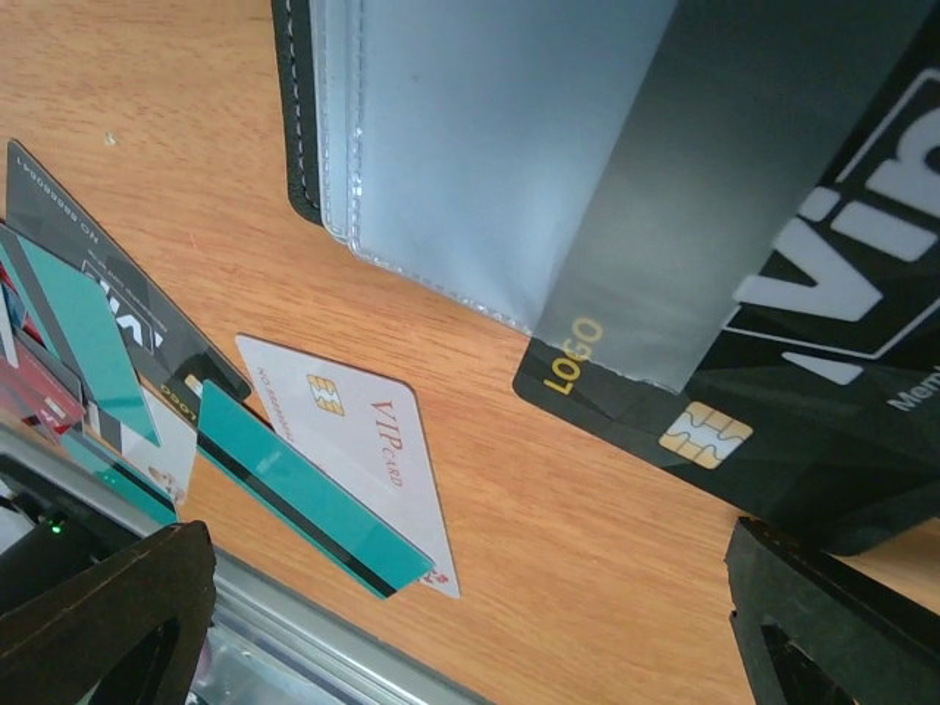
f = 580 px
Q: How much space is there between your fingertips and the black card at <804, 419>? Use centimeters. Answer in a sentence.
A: The black card at <804, 419> is located 5 centimeters from the end effector's fingertips.
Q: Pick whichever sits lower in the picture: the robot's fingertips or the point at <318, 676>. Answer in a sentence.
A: In the picture, the point at <318, 676> appears lower than the robot's fingertips.
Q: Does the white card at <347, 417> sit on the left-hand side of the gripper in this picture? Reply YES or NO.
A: YES
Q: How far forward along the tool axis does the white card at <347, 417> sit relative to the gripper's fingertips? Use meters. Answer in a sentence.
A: The along-axis distance from the fingertips to the white card at <347, 417> works out to 0.05 meters.
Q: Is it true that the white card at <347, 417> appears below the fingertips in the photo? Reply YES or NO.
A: NO.
